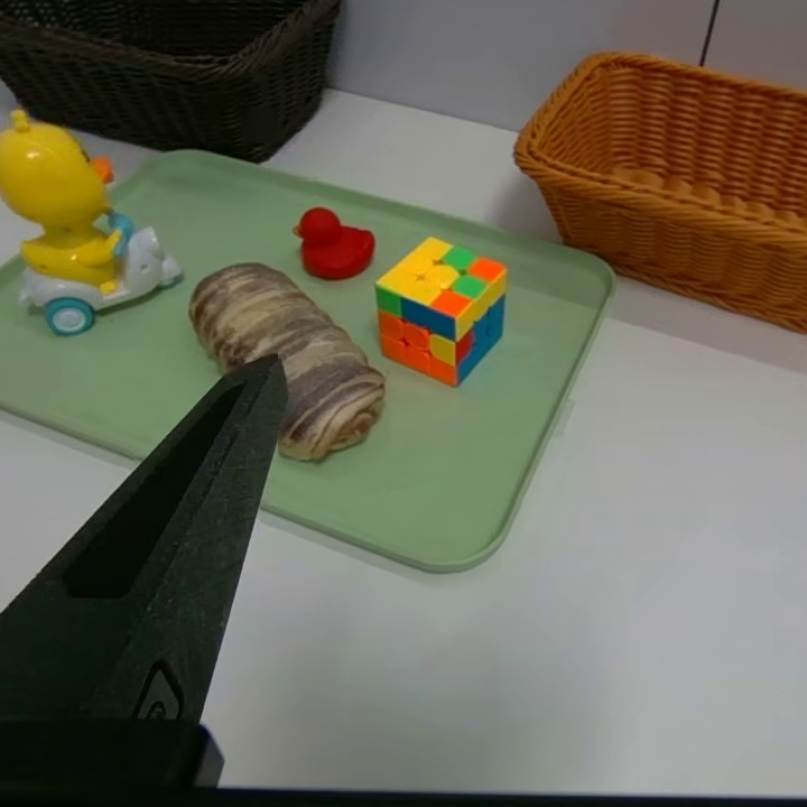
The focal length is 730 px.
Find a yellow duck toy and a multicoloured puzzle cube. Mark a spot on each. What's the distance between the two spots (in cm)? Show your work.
Yellow duck toy: at (47, 175), depth ≈ 38.5 cm
Multicoloured puzzle cube: at (441, 289), depth ≈ 40.6 cm
Difference in the image plane ≈ 21.6 cm
Depth difference = 40.6 - 38.5 = 2.1 cm
Total distance = √(difference in the image plane² + depth difference²) = √(21.6² + 2.1²) = 21.7 cm
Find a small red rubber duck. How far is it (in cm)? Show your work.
Position in the image: (336, 244)
Opposite edges: (296, 229), (366, 266)
Size in pixels = √((366 - 296)² + (266 - 229)²) = 79 px
True size ≈ 5.1 cm
Depth = focal length · true size / size in pixels = 730 · 5.1 / 79 = 47.1 cm
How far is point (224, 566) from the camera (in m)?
0.093
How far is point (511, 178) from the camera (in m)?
0.593
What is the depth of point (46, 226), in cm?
41.1
